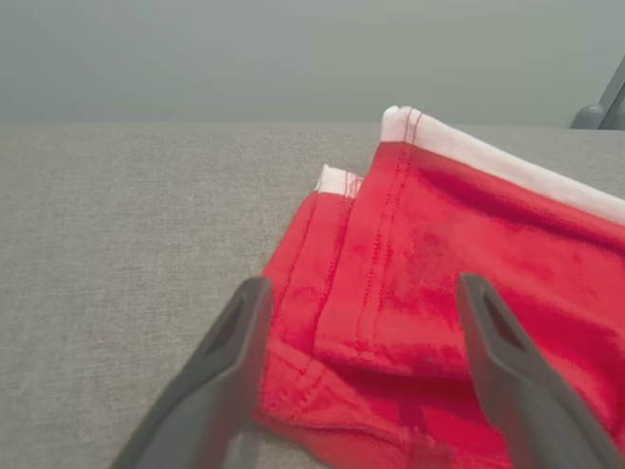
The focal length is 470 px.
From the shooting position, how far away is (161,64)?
1.621 ft

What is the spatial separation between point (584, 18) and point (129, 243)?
1.878ft

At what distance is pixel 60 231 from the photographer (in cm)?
19.9

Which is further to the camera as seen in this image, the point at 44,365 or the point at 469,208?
the point at 469,208

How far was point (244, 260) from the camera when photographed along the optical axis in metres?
0.193

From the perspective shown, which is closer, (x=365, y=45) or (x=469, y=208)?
(x=469, y=208)

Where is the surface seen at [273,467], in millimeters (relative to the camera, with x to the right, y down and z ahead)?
(-11, 65, 134)

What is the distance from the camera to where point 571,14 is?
50.8 centimetres

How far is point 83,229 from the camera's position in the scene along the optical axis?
20.1 centimetres

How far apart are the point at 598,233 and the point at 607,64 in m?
0.526

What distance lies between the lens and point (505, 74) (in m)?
0.553

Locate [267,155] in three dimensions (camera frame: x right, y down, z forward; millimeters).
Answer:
(-25, -43, 259)

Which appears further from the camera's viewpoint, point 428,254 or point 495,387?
point 428,254

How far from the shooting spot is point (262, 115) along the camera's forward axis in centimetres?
54.8

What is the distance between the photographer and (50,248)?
7.50 inches

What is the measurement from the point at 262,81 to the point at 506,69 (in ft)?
0.976

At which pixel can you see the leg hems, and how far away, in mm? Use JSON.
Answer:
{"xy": [344, 274], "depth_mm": 166}

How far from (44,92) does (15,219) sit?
0.363 m
